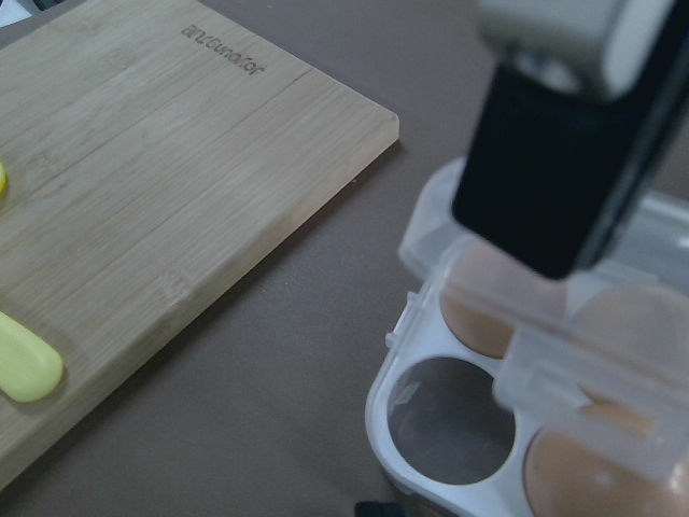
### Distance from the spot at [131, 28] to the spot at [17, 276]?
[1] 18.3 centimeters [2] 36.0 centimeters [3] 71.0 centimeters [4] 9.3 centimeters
[1] 18.3 centimeters

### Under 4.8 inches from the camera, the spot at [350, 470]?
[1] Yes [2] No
[2] No

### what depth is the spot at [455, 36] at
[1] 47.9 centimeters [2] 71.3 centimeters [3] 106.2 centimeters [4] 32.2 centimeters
[4] 32.2 centimeters

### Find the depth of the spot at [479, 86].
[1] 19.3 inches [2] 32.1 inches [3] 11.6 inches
[3] 11.6 inches

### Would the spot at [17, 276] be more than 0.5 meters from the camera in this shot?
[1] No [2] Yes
[1] No

